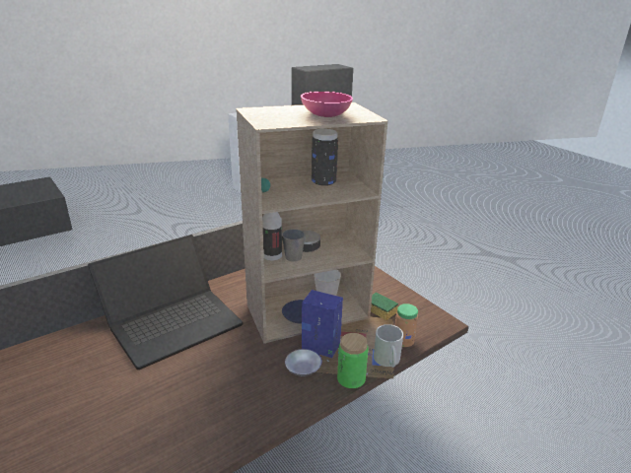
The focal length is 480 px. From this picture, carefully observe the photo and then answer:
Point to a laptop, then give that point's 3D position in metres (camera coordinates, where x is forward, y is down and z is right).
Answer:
(160, 301), at (1.548, 0.201, -0.483)

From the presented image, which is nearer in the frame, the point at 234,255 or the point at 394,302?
the point at 394,302

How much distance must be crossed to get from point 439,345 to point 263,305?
1.763 ft

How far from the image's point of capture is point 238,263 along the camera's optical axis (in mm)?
1796

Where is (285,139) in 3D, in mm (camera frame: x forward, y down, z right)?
(1380, -275, -84)

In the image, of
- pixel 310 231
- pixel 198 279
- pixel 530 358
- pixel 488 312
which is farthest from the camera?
pixel 488 312

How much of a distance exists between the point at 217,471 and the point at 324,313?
0.454m

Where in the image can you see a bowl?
(326, 107)

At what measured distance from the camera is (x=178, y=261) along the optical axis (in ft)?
5.228

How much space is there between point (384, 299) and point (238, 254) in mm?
564

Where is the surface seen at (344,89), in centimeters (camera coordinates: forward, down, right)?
(246.3, -75.1, 14.9)

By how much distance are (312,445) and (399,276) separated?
1.294 metres

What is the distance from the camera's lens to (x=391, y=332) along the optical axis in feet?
4.506

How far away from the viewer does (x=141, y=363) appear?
4.372 ft

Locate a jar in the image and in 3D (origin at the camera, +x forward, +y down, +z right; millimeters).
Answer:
[324,157], at (1341, -219, 26)

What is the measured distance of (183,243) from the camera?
1609 mm

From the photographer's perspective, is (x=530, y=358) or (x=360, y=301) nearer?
(x=360, y=301)

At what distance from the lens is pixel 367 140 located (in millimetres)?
1347

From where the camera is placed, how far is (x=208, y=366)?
4.399 ft

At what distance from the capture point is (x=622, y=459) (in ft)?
5.788
